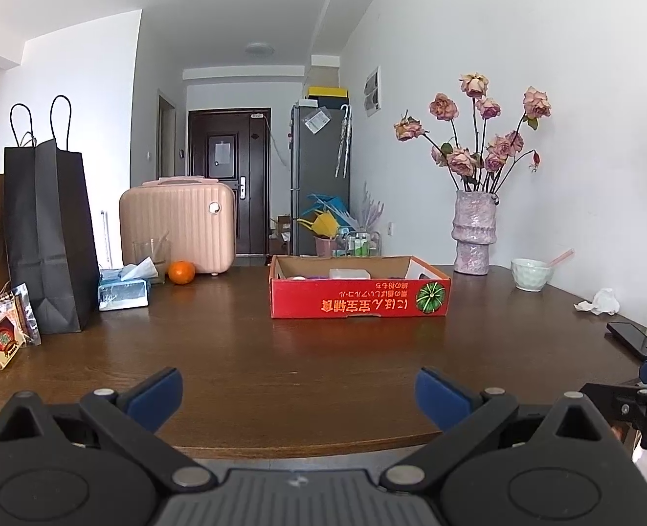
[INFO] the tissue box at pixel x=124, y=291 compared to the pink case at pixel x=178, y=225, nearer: The tissue box
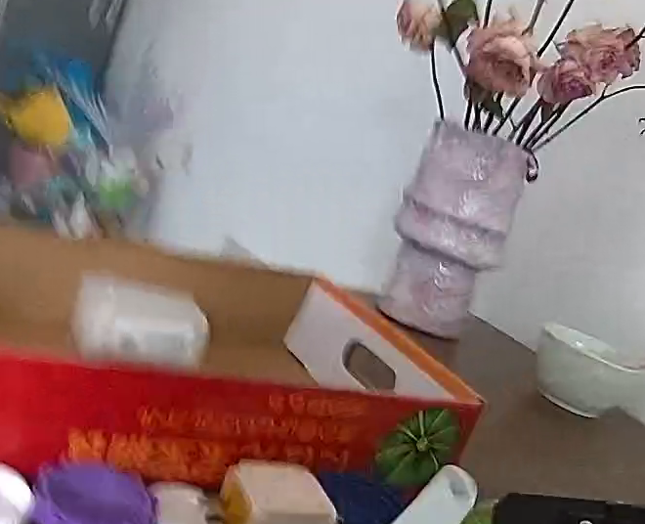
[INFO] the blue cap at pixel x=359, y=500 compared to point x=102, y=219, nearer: The blue cap at pixel x=359, y=500
